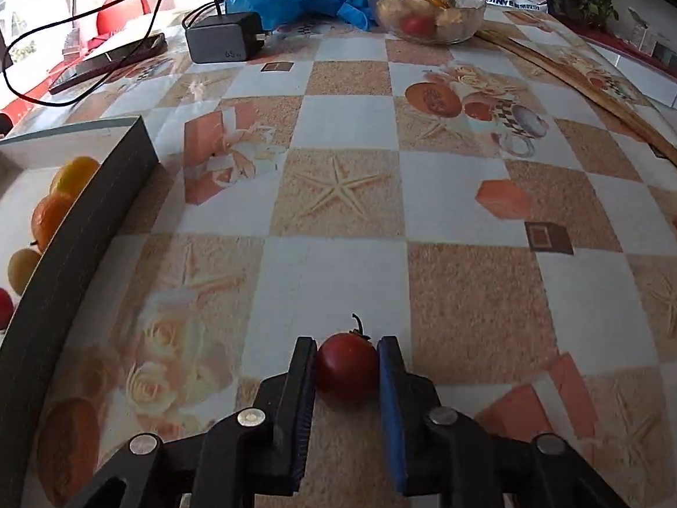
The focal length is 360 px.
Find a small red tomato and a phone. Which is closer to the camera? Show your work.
Small red tomato: pixel (348, 378), depth ≈ 10.3 cm
Phone: pixel (109, 60), depth ≈ 31.6 cm
Depths: 10.3 < 31.6
Closer to the camera: small red tomato
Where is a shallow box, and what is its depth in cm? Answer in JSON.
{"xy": [80, 235], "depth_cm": 13.5}
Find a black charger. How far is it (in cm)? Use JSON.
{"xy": [226, 37], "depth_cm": 26.1}
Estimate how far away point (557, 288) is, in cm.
14.1
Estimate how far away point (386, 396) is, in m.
0.09
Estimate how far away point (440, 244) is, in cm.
15.5
